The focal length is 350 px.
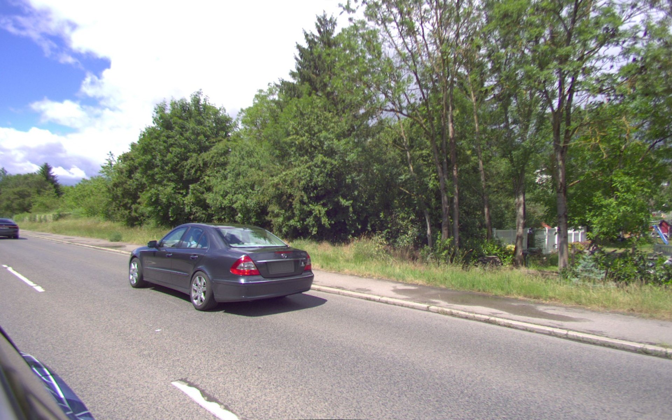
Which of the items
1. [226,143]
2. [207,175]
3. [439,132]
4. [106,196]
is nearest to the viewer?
[439,132]

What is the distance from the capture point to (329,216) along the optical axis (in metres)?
16.7

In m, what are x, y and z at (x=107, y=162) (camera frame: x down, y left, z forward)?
(-4.57, 23.00, 35.92)

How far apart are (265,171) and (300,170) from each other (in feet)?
9.42

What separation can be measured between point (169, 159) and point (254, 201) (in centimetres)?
881

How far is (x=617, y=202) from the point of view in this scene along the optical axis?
633 inches

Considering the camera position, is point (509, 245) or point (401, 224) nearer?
point (401, 224)

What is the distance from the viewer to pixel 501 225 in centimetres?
2004

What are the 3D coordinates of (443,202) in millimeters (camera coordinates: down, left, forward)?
(-249, -4483, 13880)

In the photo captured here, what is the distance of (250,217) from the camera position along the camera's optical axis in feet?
68.1

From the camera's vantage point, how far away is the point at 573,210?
20225 mm

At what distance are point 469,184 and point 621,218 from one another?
21.4 ft

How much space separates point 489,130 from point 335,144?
8893 mm

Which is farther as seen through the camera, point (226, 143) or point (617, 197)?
point (226, 143)

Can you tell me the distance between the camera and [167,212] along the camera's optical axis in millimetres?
26469

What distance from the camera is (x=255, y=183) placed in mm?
19166

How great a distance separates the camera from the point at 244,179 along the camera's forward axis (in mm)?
21172

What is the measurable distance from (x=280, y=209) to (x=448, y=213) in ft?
26.1

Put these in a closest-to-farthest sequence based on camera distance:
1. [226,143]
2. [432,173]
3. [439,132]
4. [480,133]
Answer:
[439,132] → [432,173] → [480,133] → [226,143]

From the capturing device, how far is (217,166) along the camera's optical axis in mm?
24113

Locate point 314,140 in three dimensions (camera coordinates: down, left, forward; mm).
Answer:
(-3025, 739, 15874)

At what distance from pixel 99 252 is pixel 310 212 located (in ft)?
34.3

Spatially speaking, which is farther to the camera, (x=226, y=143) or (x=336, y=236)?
(x=226, y=143)
